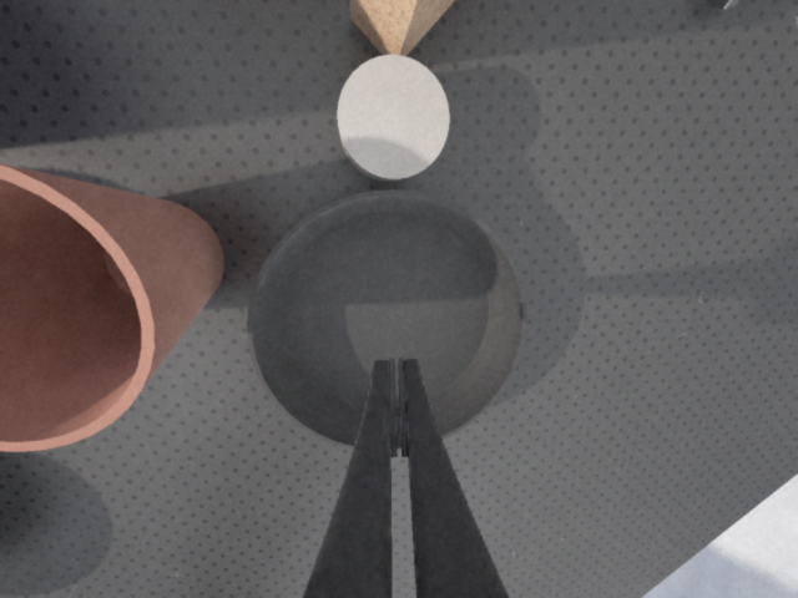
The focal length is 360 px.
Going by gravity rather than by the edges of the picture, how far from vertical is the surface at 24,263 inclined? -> 8°
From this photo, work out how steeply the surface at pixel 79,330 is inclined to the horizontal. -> 82°
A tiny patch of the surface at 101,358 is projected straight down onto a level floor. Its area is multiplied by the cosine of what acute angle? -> 82°
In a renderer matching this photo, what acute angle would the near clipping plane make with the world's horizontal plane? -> 18°
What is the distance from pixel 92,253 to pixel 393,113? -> 141 mm
